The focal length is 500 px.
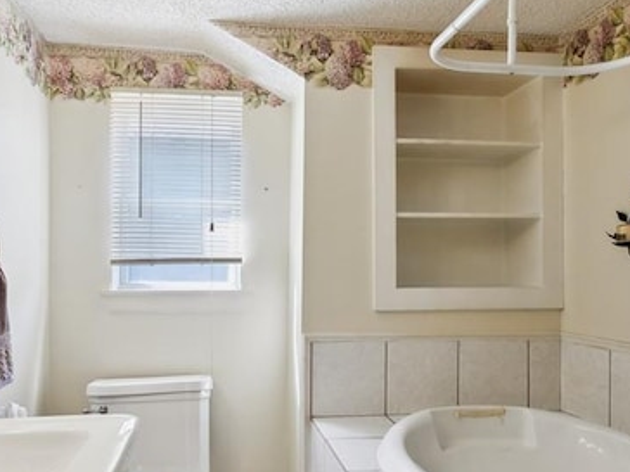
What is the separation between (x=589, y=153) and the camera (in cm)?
198

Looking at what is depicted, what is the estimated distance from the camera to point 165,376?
2.07 meters

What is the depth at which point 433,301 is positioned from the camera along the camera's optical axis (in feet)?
6.47

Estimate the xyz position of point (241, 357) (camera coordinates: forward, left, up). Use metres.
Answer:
(2.15, 0.32, -0.53)

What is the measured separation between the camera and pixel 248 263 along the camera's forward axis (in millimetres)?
2177

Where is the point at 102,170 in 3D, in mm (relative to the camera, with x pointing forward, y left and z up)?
(2111, 909, 277)

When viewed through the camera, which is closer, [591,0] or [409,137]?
[591,0]

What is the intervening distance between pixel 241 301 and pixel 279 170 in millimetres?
599

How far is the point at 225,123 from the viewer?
221cm

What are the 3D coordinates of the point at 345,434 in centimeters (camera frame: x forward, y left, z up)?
(171, -10, -69)

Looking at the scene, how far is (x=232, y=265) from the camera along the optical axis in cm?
218

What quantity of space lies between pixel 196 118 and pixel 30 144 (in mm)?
670

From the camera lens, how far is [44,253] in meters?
1.99

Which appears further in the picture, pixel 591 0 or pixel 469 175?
pixel 469 175

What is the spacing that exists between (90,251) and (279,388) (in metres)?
1.00

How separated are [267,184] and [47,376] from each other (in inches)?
48.3

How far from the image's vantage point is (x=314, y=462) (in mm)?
1832

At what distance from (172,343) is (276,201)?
76 cm

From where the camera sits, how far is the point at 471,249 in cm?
225

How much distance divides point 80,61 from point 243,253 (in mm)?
1064
